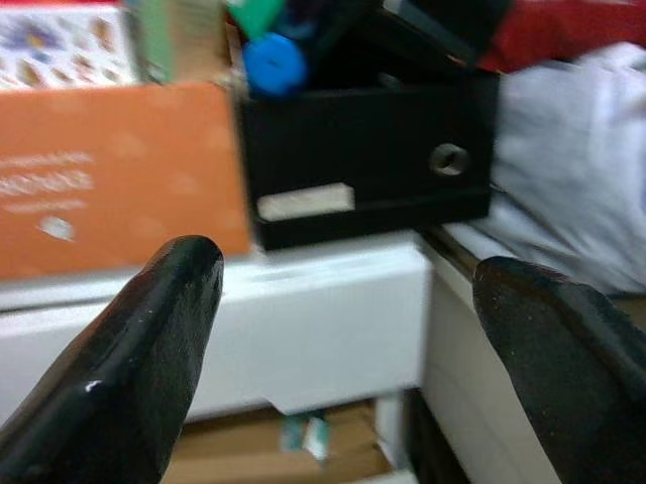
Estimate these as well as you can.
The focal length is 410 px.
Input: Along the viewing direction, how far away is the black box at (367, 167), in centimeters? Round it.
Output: around 31 cm
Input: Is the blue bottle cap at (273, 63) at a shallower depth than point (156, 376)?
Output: no
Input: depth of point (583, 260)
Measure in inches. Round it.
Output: around 14 in
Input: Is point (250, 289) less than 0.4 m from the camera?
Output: yes
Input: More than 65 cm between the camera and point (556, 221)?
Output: no
